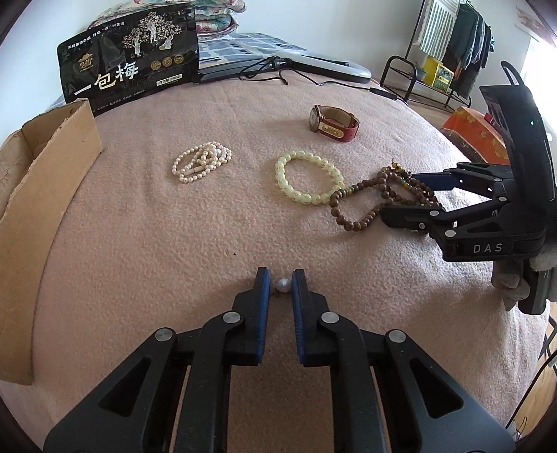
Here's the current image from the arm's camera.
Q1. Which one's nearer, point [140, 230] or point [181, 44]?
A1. Point [140, 230].

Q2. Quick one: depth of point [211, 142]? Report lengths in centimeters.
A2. Around 19.1 centimeters.

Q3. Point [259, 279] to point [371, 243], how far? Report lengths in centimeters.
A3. Around 8.7 centimeters.

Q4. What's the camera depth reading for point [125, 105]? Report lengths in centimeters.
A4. Around 24.1 centimeters.

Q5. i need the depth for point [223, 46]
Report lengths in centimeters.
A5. Around 58.7 centimeters.

